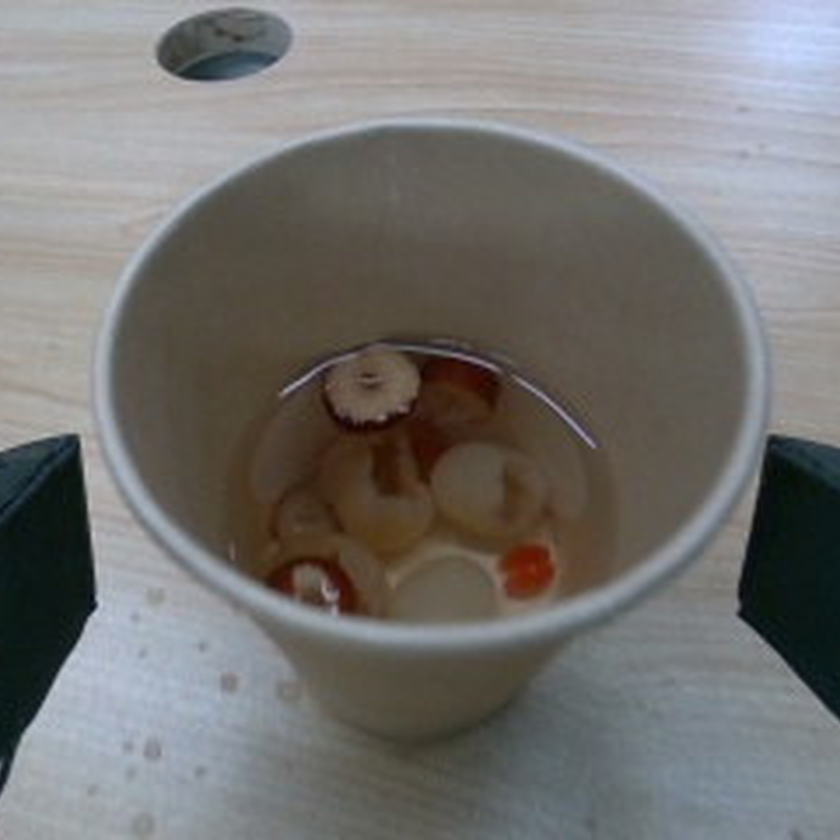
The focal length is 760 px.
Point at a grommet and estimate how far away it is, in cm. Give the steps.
Position in the image: (225, 43)
Opposite edges: (159, 43), (292, 43)
Span in pixels = 292 - 159 = 133 px
Actual span: about 5.0 cm
Depth = focal length * actual span / span in pixels = 760 * 5.0 / 133 = 28.6 cm
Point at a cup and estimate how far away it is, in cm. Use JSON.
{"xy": [435, 421], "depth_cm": 12.6}
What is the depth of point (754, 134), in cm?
23.0
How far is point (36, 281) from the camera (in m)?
0.211
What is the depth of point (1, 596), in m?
0.072
